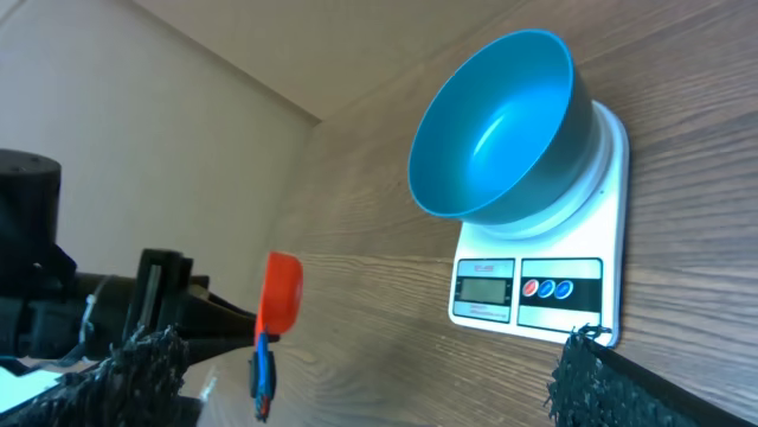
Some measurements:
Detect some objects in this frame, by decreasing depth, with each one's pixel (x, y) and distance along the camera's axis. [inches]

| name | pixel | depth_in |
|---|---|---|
| blue plastic bowl | [507, 134] | 14.6 |
| white kitchen scale | [551, 273] | 11.8 |

